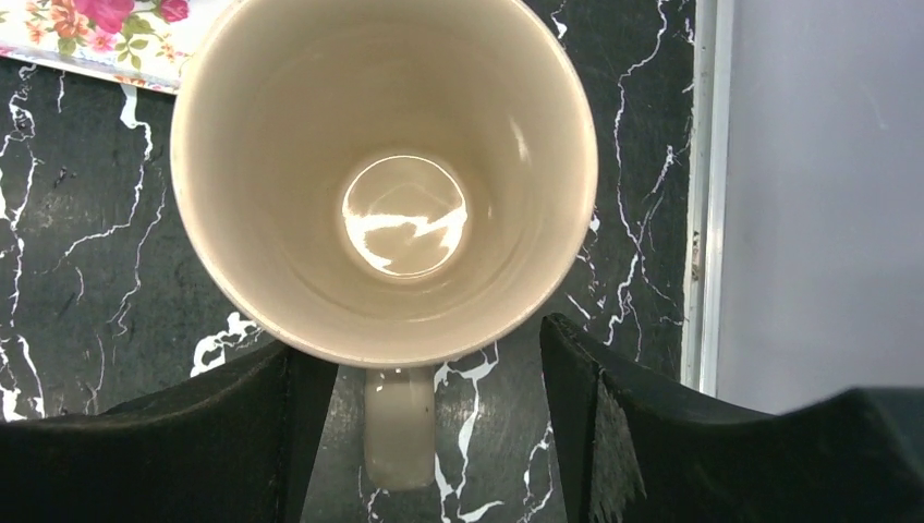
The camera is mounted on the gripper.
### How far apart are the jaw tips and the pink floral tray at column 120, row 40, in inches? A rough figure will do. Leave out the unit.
8

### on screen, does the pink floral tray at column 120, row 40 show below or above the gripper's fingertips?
above

